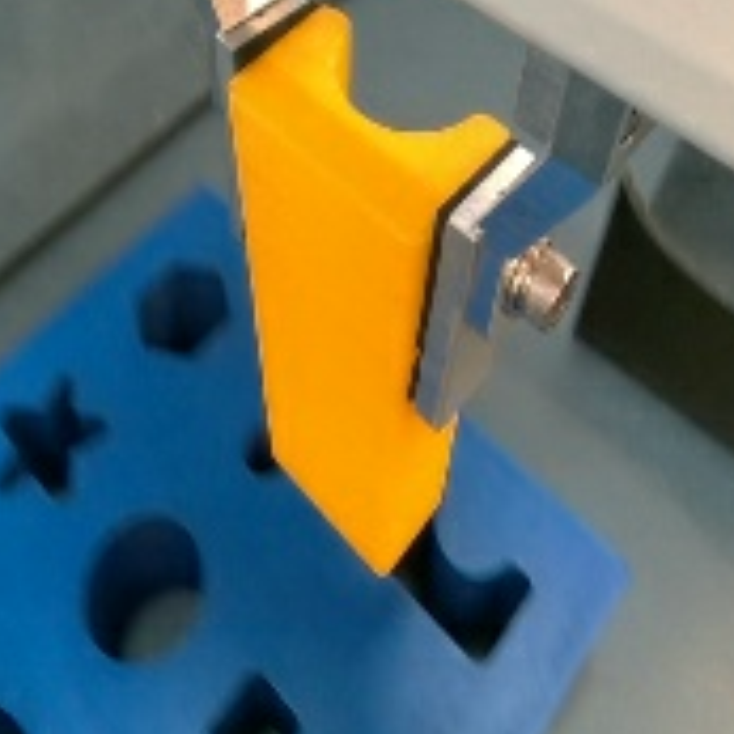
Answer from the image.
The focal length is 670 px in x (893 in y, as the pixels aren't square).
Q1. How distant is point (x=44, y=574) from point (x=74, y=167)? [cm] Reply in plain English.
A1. Point (x=44, y=574) lies at a distance from point (x=74, y=167) of about 21.5 cm.

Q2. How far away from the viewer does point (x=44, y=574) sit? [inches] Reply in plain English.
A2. The distance between the lens and point (x=44, y=574) is 8.7 in.

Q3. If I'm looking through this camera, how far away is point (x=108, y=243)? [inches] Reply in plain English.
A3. Seen from the camera, point (x=108, y=243) lies at a depth of 14.4 in.

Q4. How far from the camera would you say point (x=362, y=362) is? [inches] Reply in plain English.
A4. Point (x=362, y=362) is at a depth of 5.3 in.

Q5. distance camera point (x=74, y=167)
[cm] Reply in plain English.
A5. Point (x=74, y=167) lies at roughly 37.4 cm from the camera.

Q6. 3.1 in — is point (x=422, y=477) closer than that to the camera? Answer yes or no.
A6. no

